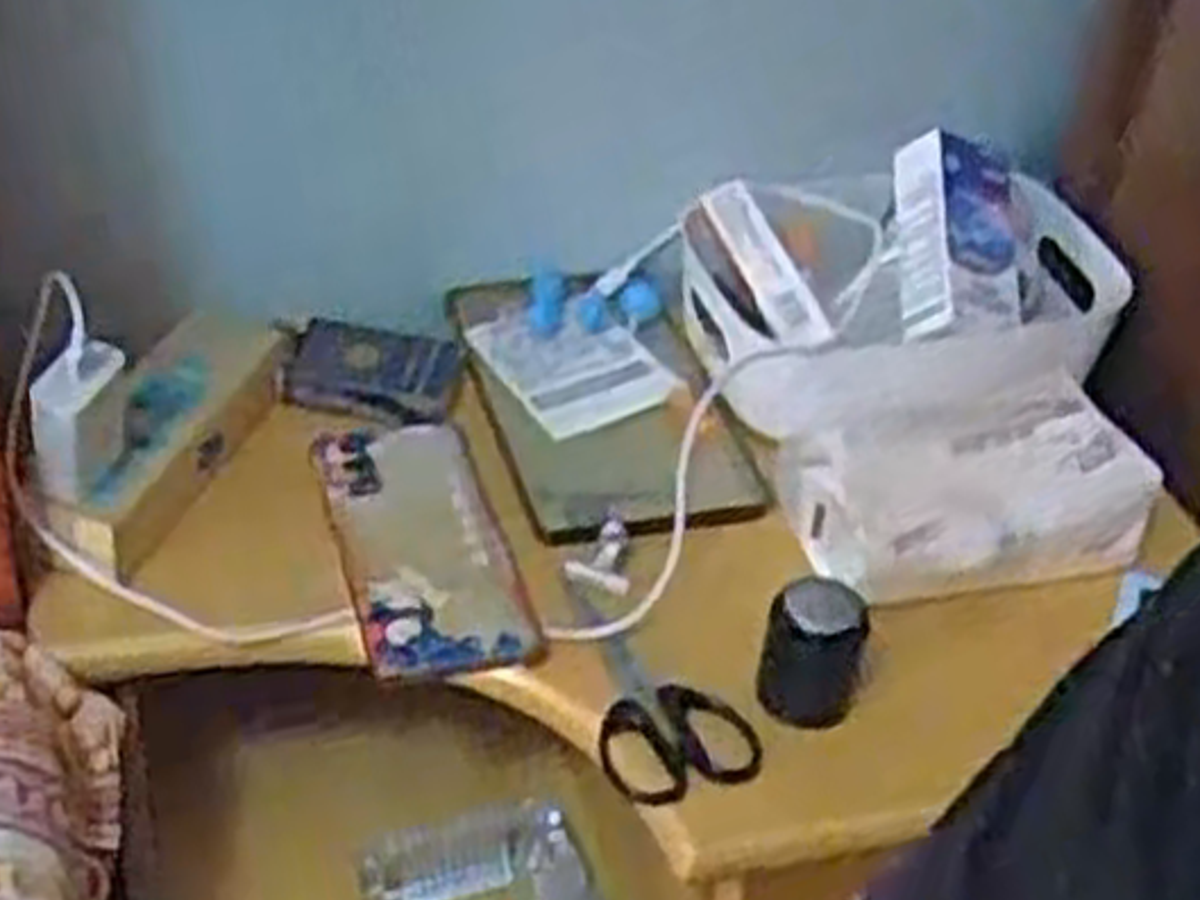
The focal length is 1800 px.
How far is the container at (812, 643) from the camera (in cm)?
74.0
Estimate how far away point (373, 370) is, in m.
0.906
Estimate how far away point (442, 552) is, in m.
0.815
